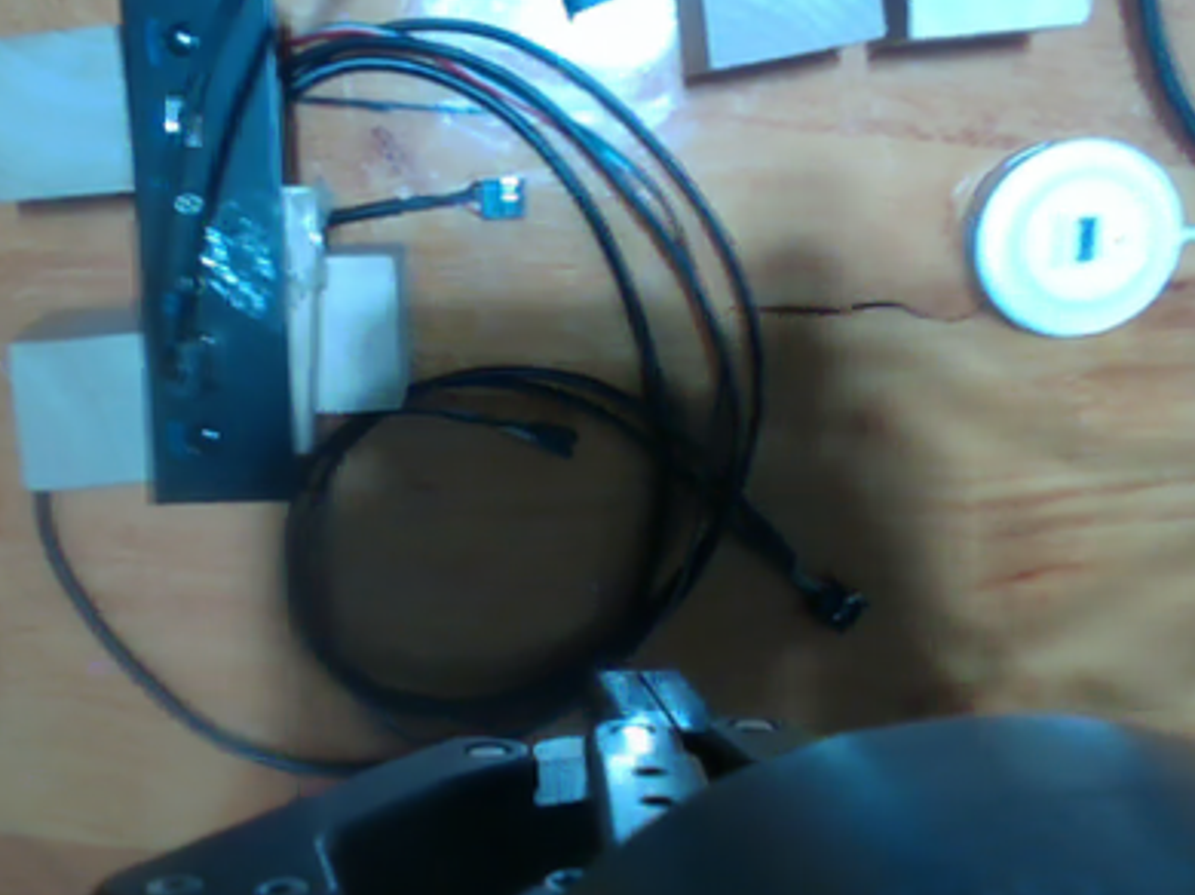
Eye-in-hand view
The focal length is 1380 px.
Question: Which way should I slide the crop box to centre the white puck, left or right?
Answer: Right.

Question: Would tapping the white puck from the right move it closer to the middle of the image?
Answer: Yes.

